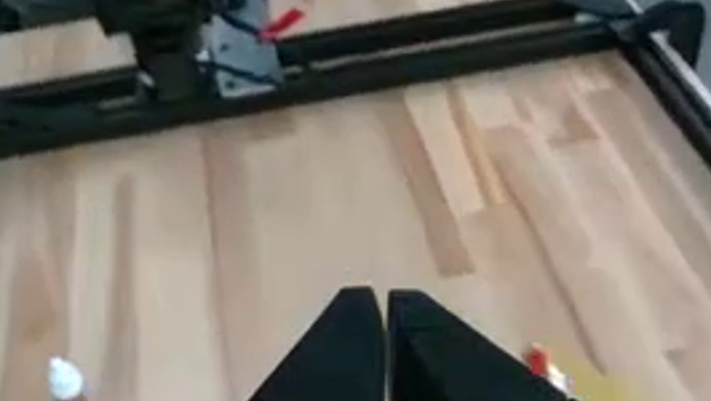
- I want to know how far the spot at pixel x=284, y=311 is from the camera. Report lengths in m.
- 0.557 m
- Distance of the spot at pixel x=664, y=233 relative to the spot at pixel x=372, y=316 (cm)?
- 52.9 cm
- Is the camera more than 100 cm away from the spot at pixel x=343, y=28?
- no
